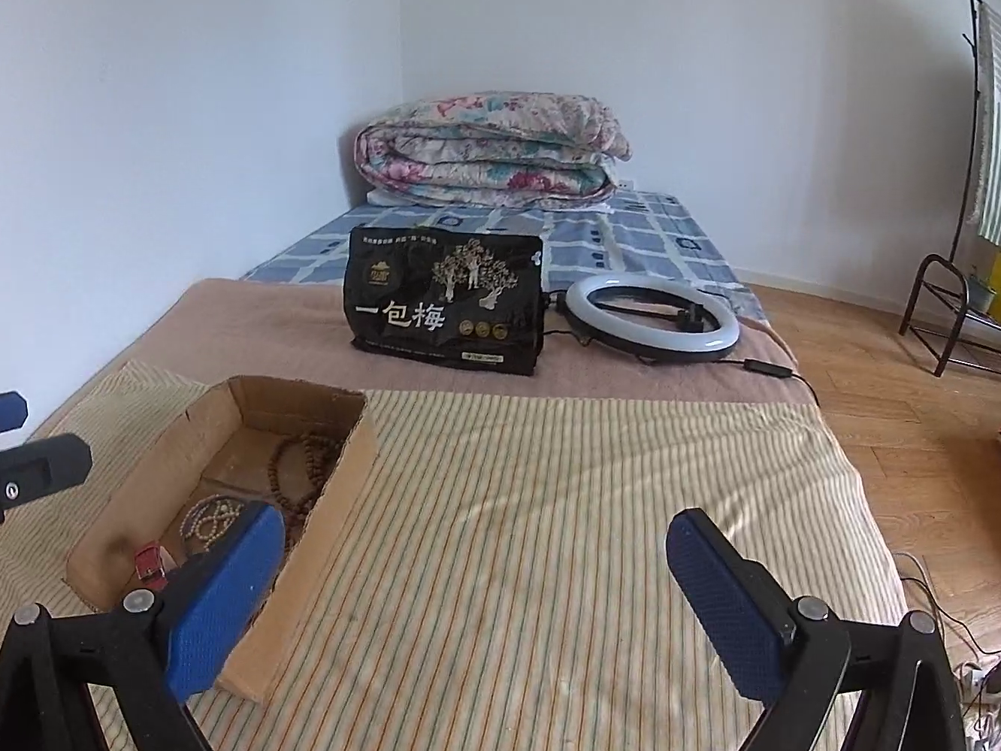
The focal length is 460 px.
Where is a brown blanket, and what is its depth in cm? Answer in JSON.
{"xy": [227, 328], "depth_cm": 63.2}
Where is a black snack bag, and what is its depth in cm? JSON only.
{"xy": [444, 298], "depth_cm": 52.3}
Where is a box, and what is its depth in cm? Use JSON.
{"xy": [219, 446], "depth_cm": 40.5}
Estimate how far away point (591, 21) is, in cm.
124.3
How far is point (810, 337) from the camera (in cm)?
125.6
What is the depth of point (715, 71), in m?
1.226
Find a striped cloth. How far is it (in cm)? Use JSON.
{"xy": [498, 650], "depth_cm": 26.0}
